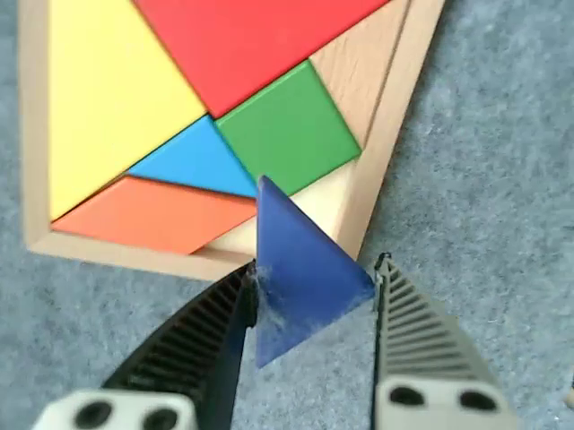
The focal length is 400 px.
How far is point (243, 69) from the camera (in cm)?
12.4
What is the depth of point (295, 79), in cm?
12.6
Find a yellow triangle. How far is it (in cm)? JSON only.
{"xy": [108, 99], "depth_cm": 12.7}
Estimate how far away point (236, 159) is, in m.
0.136
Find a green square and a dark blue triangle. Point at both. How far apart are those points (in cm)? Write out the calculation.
Green square: pixel (287, 125), depth ≈ 13.2 cm
Dark blue triangle: pixel (291, 243), depth ≈ 11.4 cm
Gap in the image plane ≈ 3.7 cm
Depth gap = 13.2 - 11.4 = 1.8 cm
Total distance = sqrt(gap in the image plane^2 + depth gap^2) = sqrt(3.7^2 + 1.8^2) = 4.1 cm
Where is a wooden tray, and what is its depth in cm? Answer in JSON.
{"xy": [36, 179], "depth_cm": 13.8}
